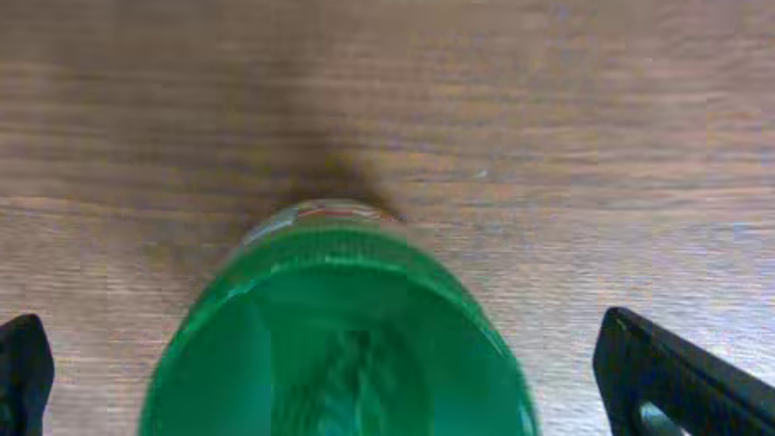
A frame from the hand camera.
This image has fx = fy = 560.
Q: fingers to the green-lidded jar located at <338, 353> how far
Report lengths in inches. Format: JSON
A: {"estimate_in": 0.4}
